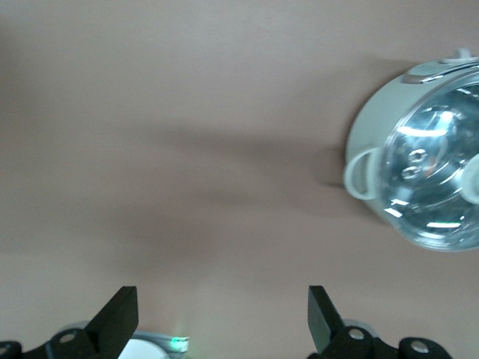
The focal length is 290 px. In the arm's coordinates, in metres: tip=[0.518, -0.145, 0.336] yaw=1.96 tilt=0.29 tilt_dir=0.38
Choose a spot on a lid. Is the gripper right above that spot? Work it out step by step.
Lid: pixel (429, 173)
Going straight down, the gripper lands at: (234, 143)
Gap right in the image ≈ 0.287 m
Gap up in the image ≈ -0.033 m
Image right, in the arm's axes = (cos(yaw), sin(yaw)) = (cos(1.96), sin(1.96)) = (-0.379, 0.925)
Image up, in the arm's axes = (-sin(yaw), cos(yaw)) = (-0.925, -0.379)
Move = gap right · image right + gap up · image up = 0.287 · (-0.379, 0.925) + (-0.033) · (-0.925, -0.379) = (-0.078, 0.278) m
Target = tip + move = (0.518, -0.145) + (-0.078, 0.278) = (0.440, 0.133) m
Length of the move = √((-0.078)² + 0.278²) = 0.289 m
Lined up (within 0.02 m)? 0.289 ≥ 0.02, so no
